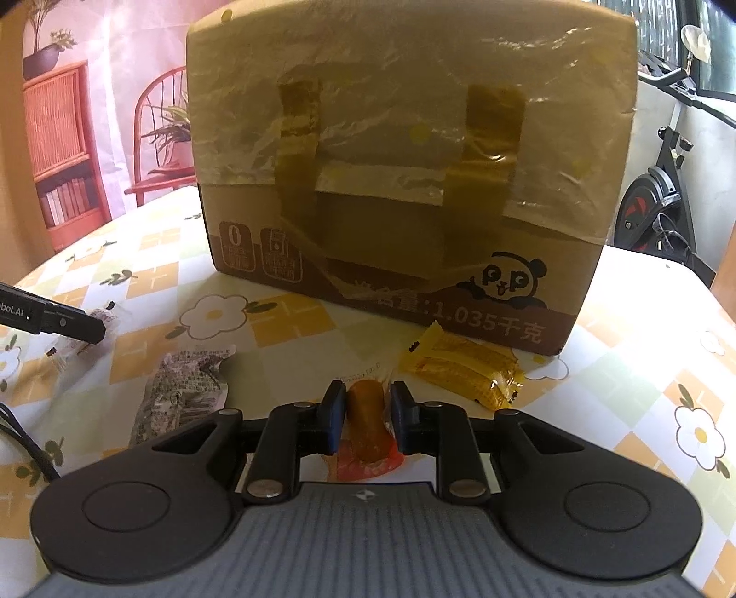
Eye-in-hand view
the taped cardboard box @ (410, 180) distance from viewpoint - 16.9 cm
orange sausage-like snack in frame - YES
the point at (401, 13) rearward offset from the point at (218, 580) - 8.8 cm
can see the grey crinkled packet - YES
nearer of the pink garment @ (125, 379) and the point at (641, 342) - can't see any pink garment
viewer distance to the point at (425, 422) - 9.5 cm
